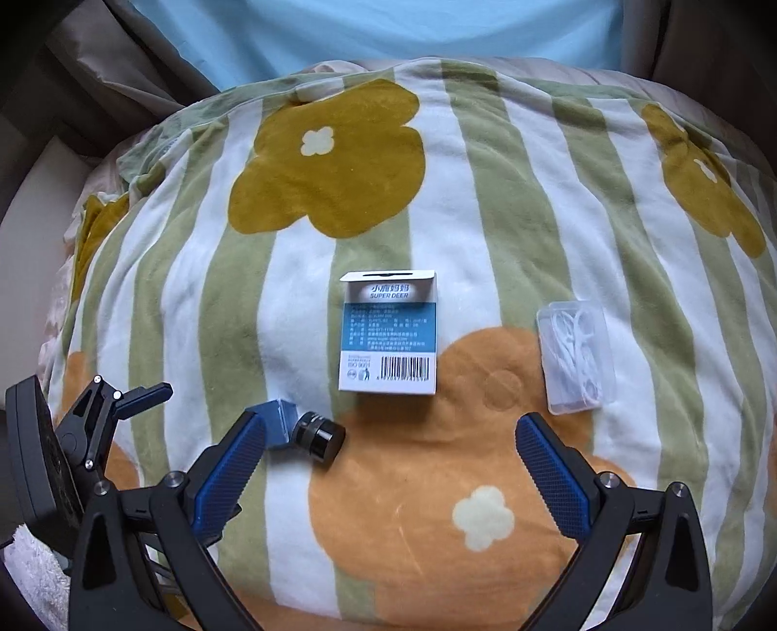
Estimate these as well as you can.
is the cardboard box over 36 mm wide Yes.
Can you tell me whether the blanket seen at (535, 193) or the cardboard box is closer to the camera? Tell me briefly. It looks like the cardboard box is nearer.
